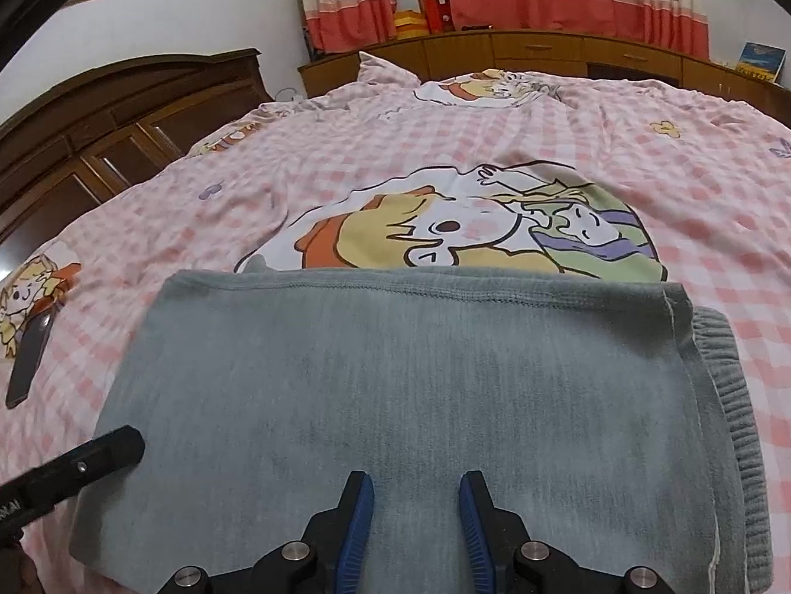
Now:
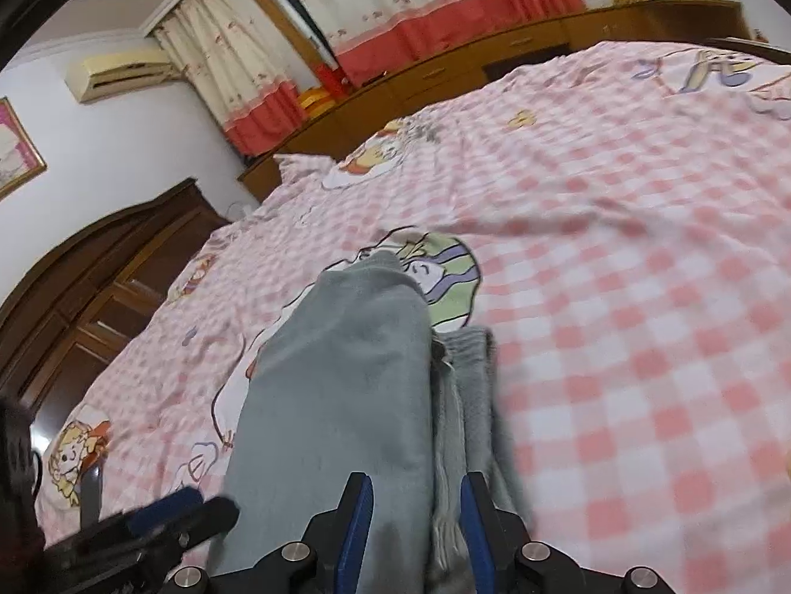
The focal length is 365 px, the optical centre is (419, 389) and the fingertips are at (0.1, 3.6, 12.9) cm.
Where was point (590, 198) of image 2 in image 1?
[767, 244]
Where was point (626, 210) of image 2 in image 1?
out of view
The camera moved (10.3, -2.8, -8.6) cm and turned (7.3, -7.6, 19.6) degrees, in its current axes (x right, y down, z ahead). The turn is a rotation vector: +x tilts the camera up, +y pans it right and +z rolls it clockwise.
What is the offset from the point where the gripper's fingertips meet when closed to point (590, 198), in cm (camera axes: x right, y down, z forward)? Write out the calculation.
In image 1: (767, 244)
Lens distortion: too large to triangulate
Depth by eye ≈ 23.4 cm
Right of the camera ≈ 13.4 cm
Down from the camera ≈ -15.0 cm
Offset = (right, down, depth) - fingertips = (13.4, -15.0, 23.4) - (0.1, 3.6, 12.9) = (13.3, -18.6, 10.5) cm
Between the fingers? no
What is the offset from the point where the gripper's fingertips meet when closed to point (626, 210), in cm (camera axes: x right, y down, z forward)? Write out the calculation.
In image 1: out of view, so can't triangulate
Depth by eye ≈ 20.0 cm
Right of the camera ≈ 14.3 cm
Down from the camera ≈ -12.3 cm
Offset = (right, down, depth) - fingertips = (14.3, -12.3, 20.0) - (0.1, 3.6, 12.9) = (14.2, -15.9, 7.1) cm
Between the fingers? no
